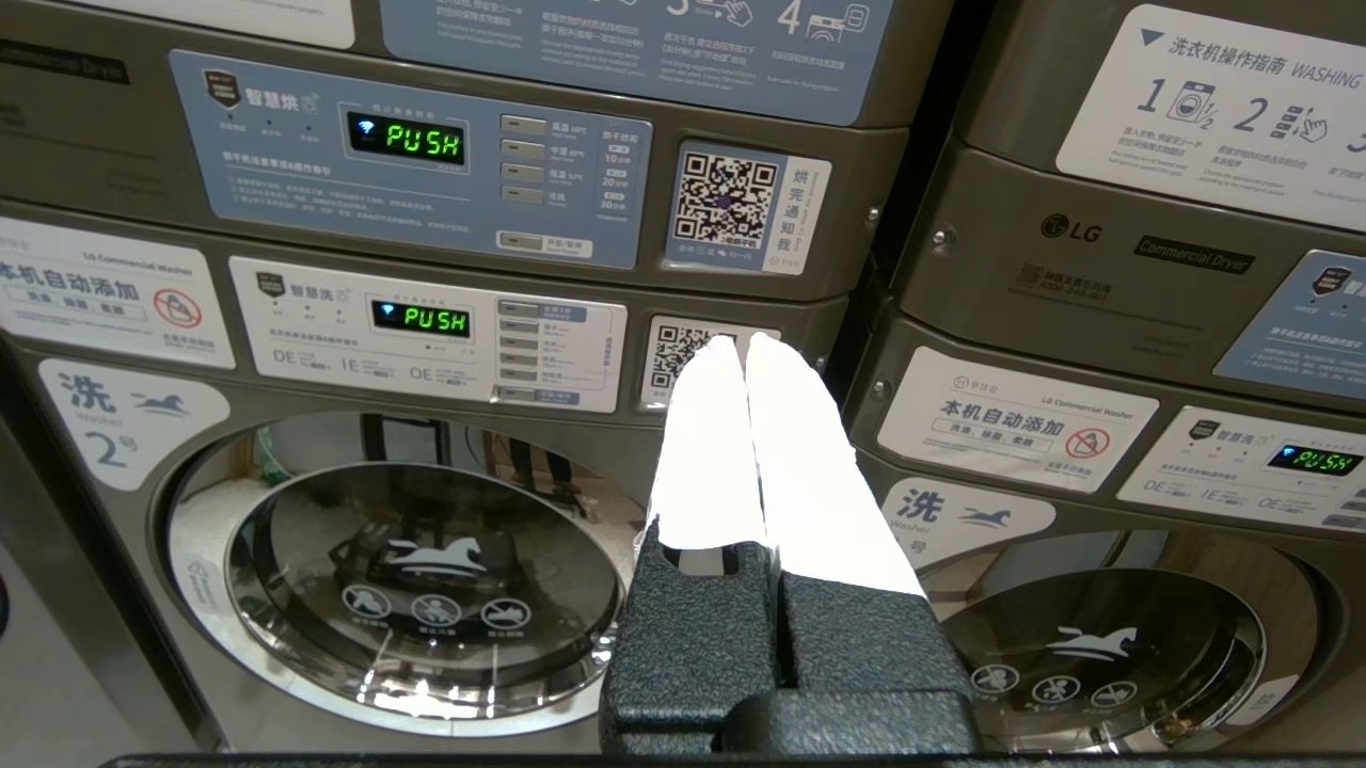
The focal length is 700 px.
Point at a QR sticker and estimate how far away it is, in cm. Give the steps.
Position in the image: (728, 185)
Endpoints: (680, 193), (770, 208)
Apparent span = sqrt((770 - 680)^2 + (208 - 193)^2) = 91 px
Physical span: about 6.2 cm
Distance = focal length * physical span / apparent span = 700 * 6.2 / 91 = 47.7 cm
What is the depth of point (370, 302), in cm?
50.0
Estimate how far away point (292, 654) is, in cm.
78.6
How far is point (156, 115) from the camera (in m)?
0.42
